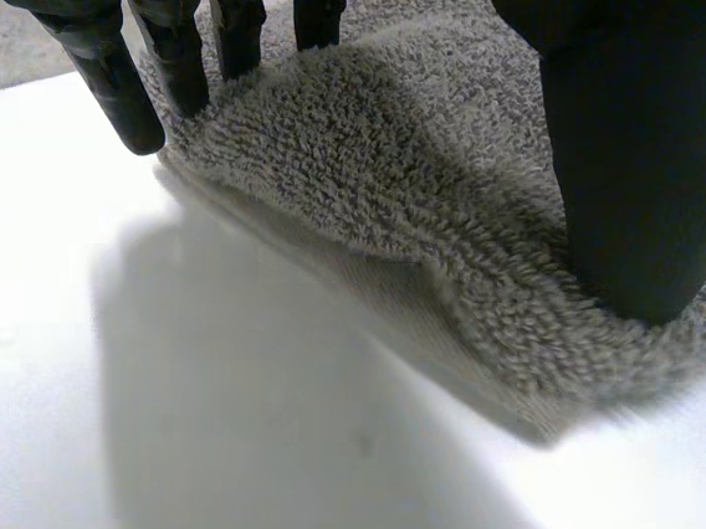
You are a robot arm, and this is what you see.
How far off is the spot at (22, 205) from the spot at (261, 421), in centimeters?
Just about 23.9 centimeters.
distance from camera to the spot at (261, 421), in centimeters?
The camera is 25.9 centimeters from the spot at (261, 421).
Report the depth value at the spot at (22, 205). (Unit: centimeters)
It's 33.9 centimeters away.
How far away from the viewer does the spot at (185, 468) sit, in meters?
About 0.246 meters from the camera.
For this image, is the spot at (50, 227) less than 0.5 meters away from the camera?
Yes.
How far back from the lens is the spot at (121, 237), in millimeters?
Roughly 321 millimeters from the viewpoint.
